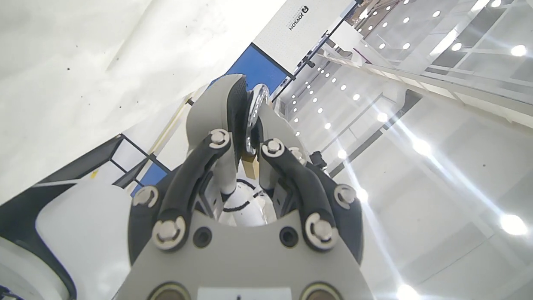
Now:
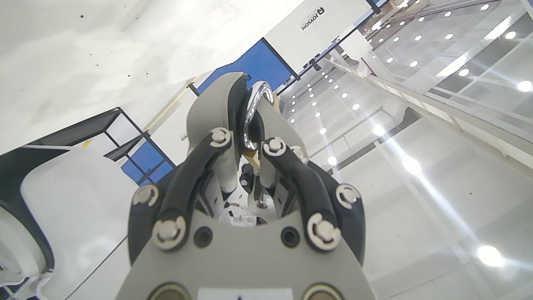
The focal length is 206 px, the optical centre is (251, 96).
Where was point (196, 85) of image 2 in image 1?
[194, 100]
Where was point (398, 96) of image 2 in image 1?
[396, 80]
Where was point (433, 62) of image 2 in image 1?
[425, 42]
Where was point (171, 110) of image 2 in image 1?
[173, 128]
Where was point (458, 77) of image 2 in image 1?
[451, 52]
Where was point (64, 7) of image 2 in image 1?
[52, 66]
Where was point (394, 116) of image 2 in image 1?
[395, 100]
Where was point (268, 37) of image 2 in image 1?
[257, 41]
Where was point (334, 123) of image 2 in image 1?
[337, 116]
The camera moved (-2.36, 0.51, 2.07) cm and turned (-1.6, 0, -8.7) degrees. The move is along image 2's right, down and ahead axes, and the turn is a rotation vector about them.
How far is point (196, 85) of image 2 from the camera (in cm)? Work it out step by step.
Same point in image 1: (194, 100)
Lens distortion: small
Corrected for the turn = (194, 100) rotated by (1.6, 0, 8.7) degrees = (194, 86)
Disparity in x = 194 - 196 = -2 px, too small to triangulate
Depth by eye ≈ 393.8 cm
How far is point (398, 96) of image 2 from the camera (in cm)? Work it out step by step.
Same point in image 1: (396, 80)
Lens distortion: small
Corrected for the turn = (396, 80) rotated by (1.6, 0, 8.7) degrees = (397, 96)
Disparity in x = 397 - 398 = -1 px, too small to triangulate
Depth by eye ≈ 713.4 cm
